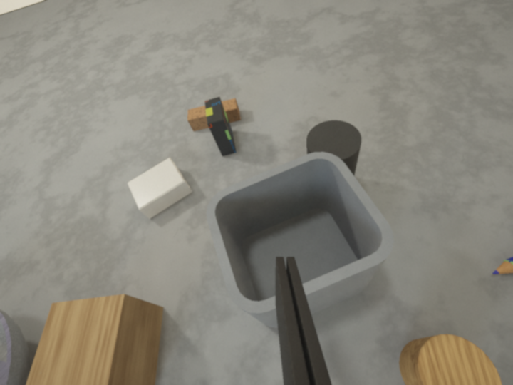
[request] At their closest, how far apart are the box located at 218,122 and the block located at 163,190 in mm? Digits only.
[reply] 50
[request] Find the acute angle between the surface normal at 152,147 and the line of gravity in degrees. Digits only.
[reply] 0
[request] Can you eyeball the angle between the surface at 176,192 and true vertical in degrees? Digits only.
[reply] 1
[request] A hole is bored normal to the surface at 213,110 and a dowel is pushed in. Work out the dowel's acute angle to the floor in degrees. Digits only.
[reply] 90
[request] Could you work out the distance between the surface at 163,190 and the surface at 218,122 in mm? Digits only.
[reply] 88
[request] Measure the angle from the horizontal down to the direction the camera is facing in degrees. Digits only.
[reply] 57
